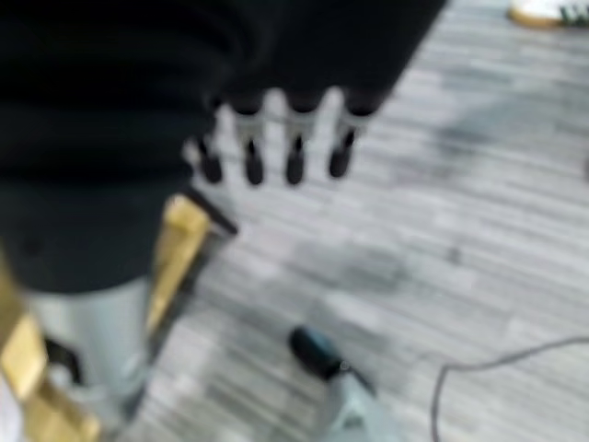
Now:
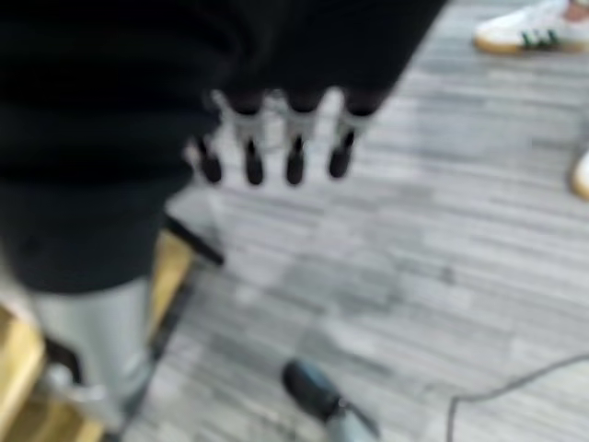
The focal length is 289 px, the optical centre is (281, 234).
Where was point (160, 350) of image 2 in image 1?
[177, 311]
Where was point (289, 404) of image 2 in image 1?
[294, 364]
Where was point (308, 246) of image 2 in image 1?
[320, 221]
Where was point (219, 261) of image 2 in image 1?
[234, 232]
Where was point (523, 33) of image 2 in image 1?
[561, 7]
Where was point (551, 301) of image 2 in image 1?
[553, 286]
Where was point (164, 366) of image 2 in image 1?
[180, 325]
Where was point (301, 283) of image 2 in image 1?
[311, 256]
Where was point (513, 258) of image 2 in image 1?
[521, 243]
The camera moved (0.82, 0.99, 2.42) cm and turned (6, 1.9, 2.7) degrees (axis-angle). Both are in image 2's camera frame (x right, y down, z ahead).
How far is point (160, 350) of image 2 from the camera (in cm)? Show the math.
Same point in image 1: (177, 311)
Lens distortion: small
With the camera's turn undone = (177, 311) rotated by (-6, -1.9, -2.7) degrees = (167, 351)
Parallax in x = 167 - 160 = 7 px, too small to triangulate
Depth by eye ≈ 66.9 cm
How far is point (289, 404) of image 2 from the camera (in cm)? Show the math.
Same point in image 1: (294, 364)
Lens distortion: small
With the camera's turn undone = (294, 364) rotated by (-6, -1.9, -2.7) degrees = (292, 402)
Parallax in x = 292 - 289 = 3 px, too small to triangulate
Depth by eye ≈ 56.9 cm
